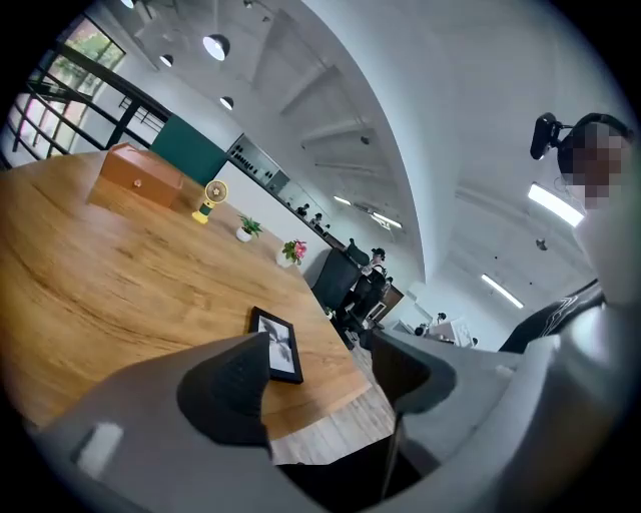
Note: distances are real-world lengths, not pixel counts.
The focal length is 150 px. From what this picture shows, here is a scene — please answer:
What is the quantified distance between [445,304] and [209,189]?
17.091ft

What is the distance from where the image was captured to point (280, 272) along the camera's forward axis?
24.31 inches

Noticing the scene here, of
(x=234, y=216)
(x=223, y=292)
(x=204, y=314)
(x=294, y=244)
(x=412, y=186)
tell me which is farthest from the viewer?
(x=412, y=186)

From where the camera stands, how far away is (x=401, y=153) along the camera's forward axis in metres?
1.24

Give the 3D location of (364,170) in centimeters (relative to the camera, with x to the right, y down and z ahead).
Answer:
(112.3, -248.2, 379.0)

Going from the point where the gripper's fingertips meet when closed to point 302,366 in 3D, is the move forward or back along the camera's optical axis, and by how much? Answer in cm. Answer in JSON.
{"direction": "forward", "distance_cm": 17.2}

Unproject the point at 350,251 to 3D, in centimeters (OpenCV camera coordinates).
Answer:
(24.6, -7.1, 140.2)

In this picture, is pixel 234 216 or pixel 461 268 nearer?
pixel 234 216

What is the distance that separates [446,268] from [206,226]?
5378 millimetres

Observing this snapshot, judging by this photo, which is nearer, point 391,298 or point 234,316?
point 234,316

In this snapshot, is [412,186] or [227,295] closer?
[227,295]

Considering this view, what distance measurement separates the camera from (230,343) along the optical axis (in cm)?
6.1

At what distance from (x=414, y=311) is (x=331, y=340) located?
4.68 metres

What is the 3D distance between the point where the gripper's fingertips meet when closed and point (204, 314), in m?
0.24

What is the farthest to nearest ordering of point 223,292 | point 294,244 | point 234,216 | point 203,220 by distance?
1. point 234,216
2. point 294,244
3. point 203,220
4. point 223,292

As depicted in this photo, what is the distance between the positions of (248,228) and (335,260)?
90.6 centimetres

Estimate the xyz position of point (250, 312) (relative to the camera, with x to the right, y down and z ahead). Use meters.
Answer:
(-0.163, 0.118, 0.309)

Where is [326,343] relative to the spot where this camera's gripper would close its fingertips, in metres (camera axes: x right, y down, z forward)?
(-0.001, 0.201, 0.315)

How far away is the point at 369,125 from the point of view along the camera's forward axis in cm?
230.8

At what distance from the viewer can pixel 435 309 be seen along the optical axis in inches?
145.20

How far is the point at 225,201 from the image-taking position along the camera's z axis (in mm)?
759

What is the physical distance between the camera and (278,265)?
26.03 inches

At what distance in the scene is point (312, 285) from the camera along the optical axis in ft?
4.45

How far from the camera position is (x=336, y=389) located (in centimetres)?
27.8

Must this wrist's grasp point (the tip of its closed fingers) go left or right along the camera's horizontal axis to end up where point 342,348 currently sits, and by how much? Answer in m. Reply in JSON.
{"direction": "right", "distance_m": 0.053}

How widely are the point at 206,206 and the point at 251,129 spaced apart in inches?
221.86

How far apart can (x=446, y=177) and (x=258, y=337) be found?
299.5cm
